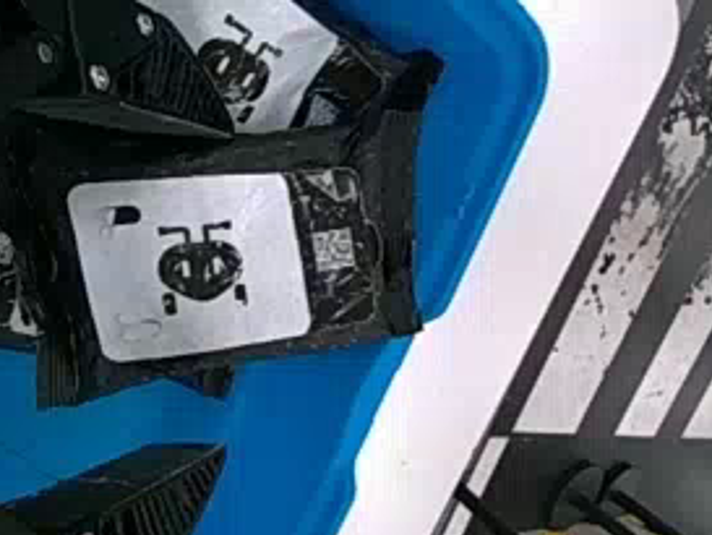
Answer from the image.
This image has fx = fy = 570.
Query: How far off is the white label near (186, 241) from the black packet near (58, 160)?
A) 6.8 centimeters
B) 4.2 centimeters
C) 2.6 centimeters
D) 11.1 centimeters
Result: B) 4.2 centimeters
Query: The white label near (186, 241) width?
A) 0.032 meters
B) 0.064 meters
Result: B) 0.064 meters
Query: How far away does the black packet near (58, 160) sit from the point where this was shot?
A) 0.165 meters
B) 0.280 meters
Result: A) 0.165 meters
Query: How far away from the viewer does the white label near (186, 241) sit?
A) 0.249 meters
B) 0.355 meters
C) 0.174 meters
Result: C) 0.174 meters
